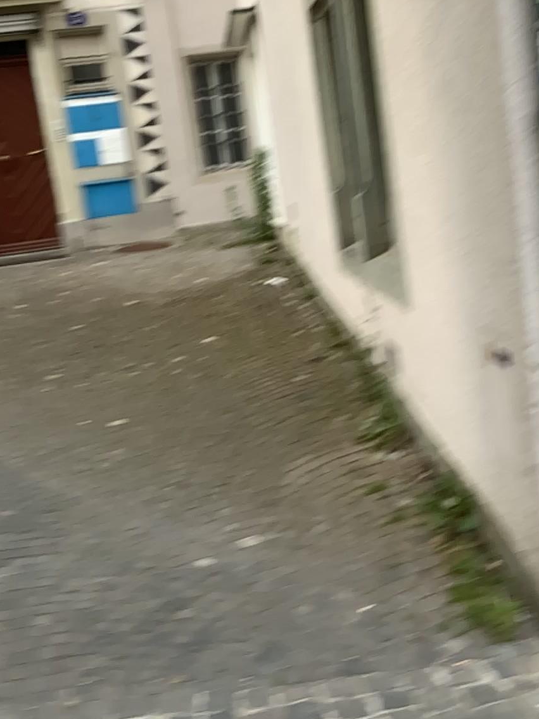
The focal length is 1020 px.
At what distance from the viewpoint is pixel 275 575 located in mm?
3388

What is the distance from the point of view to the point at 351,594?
10.5ft

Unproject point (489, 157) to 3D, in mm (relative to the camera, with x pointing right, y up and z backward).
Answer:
(611, 563, -2796)

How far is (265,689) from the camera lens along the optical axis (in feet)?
8.79

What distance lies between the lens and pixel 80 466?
4.77 metres

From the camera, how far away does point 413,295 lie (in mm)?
4255

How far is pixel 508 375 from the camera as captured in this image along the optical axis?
9.66ft

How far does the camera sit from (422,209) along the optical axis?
3.78 m

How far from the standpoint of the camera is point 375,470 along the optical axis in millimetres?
4245

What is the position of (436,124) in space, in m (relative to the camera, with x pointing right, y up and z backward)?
(0.55, 0.77, -3.31)

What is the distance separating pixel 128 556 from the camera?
3.66 m
